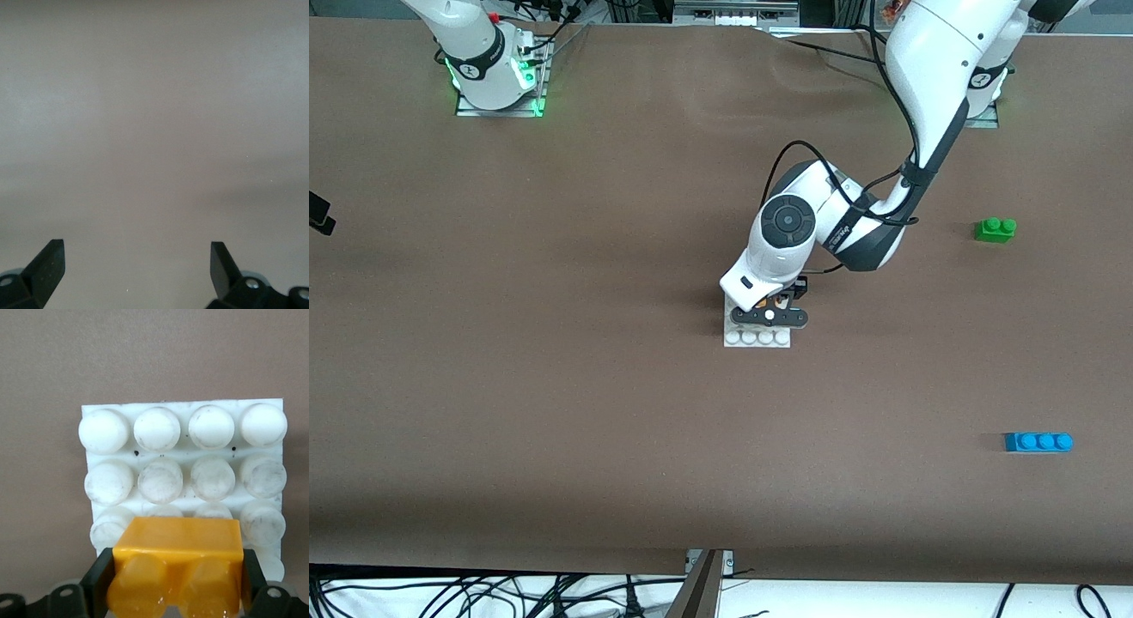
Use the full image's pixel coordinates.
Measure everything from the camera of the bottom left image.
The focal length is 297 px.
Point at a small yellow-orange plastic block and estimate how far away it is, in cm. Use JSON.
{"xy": [176, 579], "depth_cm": 13.6}
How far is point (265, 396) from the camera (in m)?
0.195
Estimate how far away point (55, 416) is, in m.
0.190
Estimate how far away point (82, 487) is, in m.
0.200
